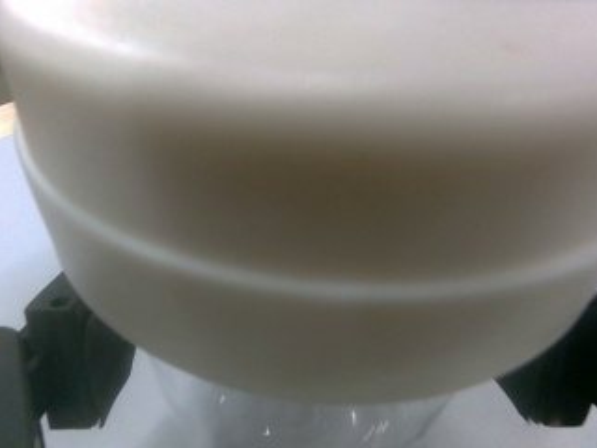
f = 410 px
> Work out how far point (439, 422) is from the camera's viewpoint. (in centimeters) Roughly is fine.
13 cm.
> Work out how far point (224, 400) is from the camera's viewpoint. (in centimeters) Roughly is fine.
11 cm.
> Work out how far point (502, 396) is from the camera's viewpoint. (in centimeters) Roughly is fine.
13 cm.
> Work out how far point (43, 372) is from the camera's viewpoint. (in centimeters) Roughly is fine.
7 cm.
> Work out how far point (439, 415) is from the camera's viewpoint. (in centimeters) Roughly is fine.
13 cm.
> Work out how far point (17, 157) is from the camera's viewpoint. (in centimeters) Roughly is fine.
22 cm.
